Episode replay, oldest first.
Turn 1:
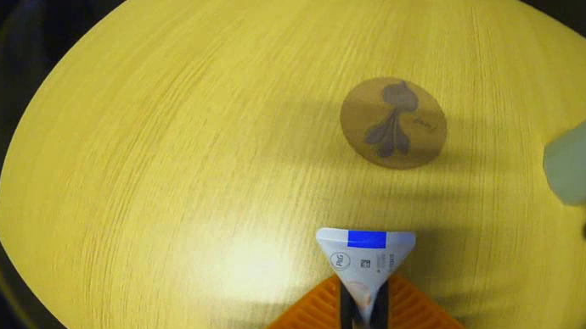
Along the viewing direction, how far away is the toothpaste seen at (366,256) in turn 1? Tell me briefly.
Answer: 11.4 cm or so.
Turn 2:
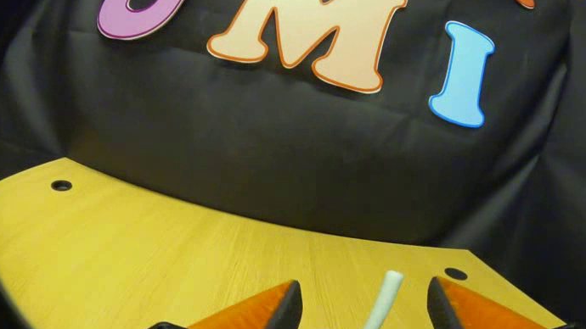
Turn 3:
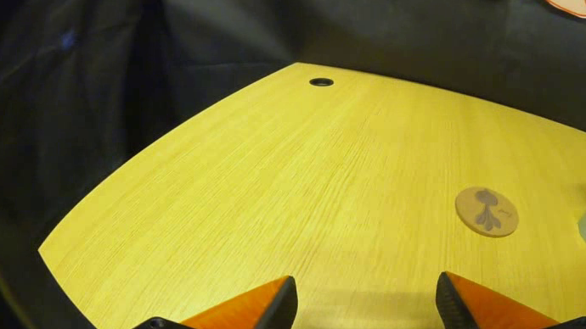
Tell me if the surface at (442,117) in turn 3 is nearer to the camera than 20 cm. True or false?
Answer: false
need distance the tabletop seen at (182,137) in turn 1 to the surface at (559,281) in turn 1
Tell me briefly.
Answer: Roughly 33.4 cm in a straight line.
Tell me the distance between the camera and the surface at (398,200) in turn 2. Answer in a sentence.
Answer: It's about 56.0 cm away.
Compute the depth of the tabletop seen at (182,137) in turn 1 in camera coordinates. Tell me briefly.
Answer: Approximately 19.7 cm.
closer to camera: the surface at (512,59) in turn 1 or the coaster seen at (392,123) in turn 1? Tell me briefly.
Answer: The coaster seen at (392,123) in turn 1, I think.
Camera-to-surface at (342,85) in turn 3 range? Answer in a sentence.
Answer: It's about 56.2 cm away.
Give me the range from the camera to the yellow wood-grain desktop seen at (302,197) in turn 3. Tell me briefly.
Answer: Maybe 28.5 cm.
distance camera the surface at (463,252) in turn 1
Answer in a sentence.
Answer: I'd estimate 14.7 cm.
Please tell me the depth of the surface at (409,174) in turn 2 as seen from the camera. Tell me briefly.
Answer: Looks like 54.5 cm.
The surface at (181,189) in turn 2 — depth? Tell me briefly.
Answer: Close to 54.8 cm.
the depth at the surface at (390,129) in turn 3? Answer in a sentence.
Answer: I'd say 39.7 cm.
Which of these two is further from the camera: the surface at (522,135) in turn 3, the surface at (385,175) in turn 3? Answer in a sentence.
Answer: The surface at (522,135) in turn 3 is further away.
